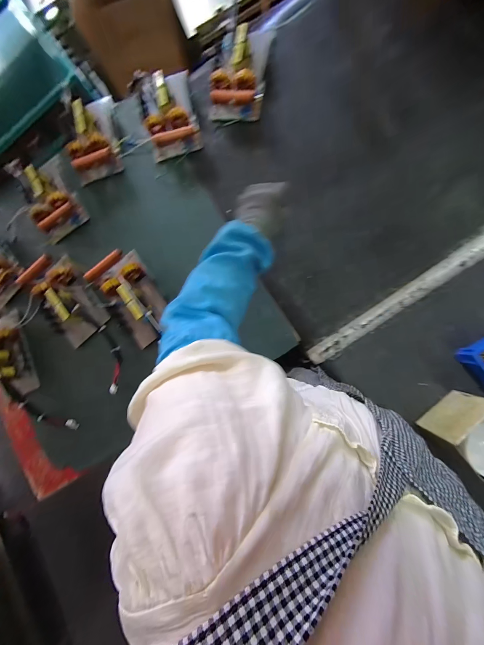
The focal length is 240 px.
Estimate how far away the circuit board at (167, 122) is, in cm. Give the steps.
Opposite edges: (158, 70), (178, 157)
Real size: about 22.0 cm
Size in pixels = sqrt((178 - 158)^2 + (157 - 70)^2) = 89 px
Depth = focal length * real size / size in pixels = 240 * 22.0 / 89 = 59.3 cm
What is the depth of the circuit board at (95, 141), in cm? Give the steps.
Opposite edges: (79, 98), (91, 183)
Real size: about 22.1 cm
Size in pixels = sqrt((91 - 79)^2 + (183 - 98)^2) = 86 px
Depth = focal length * real size / size in pixels = 240 * 22.1 / 86 = 61.7 cm
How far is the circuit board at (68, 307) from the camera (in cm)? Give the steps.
Opposite edges: (38, 258), (99, 332)
Real size: about 23.4 cm
Size in pixels = sqrt((99 - 38)^2 + (332 - 258)^2) = 96 px
Depth = focal length * real size / size in pixels = 240 * 23.4 / 96 = 58.5 cm
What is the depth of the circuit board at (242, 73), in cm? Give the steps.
Opposite edges: (247, 23), (228, 123)
Real size: about 24.6 cm
Size in pixels = sqrt((247 - 228)^2 + (123 - 23)^2) = 102 px
Depth = focal length * real size / size in pixels = 240 * 24.6 / 102 = 57.9 cm
